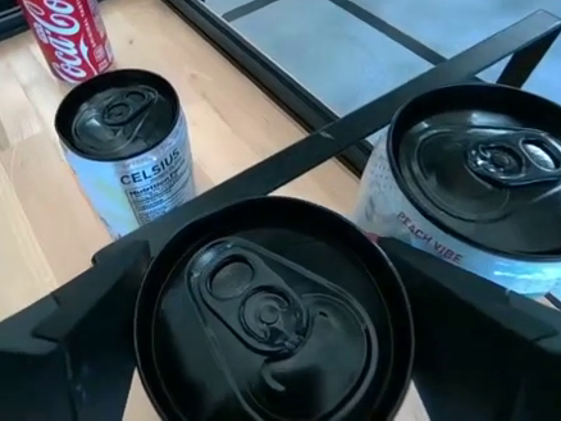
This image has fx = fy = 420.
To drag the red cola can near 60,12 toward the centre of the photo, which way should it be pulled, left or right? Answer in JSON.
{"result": "right"}
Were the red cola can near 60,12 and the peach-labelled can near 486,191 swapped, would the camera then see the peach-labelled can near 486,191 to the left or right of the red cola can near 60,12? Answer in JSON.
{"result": "left"}
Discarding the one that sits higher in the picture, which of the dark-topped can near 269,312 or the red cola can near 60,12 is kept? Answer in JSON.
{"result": "the dark-topped can"}
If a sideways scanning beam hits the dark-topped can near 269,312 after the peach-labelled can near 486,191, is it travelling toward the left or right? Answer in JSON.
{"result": "left"}
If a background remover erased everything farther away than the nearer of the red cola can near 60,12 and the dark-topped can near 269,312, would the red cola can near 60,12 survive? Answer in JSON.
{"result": "no"}
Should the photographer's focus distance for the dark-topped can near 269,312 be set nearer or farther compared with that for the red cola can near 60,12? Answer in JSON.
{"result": "nearer"}
